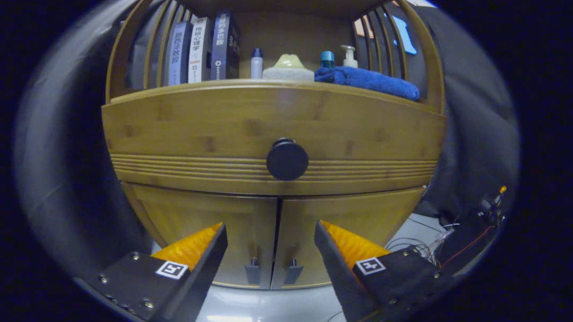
Question: Give me the range from the camera to the spot at (322, 64).
Answer: 38.4 centimeters

Question: depth from camera for the countertop seen at (225, 86)
Answer: 14.6 centimeters

Question: Find the depth of the drawer seen at (272, 138).
Answer: 17.3 centimeters

Question: For my depth test, please say which of the spot at (269, 98) and the spot at (218, 167) is the farther object.
Answer: the spot at (218, 167)

Question: The spot at (416, 142) or the spot at (223, 104): which one is nearer the camera?
Answer: the spot at (223, 104)

Question: Estimate how far from the lens the spot at (254, 118) is.
Answer: 16.2 centimeters

Question: Along the viewing direction, how far away is the spot at (202, 152)?
Answer: 17.2 centimeters

Question: How much is the distance from the countertop seen at (225, 86) to the drawer seen at (272, 138)?
Answer: 7.7 centimeters

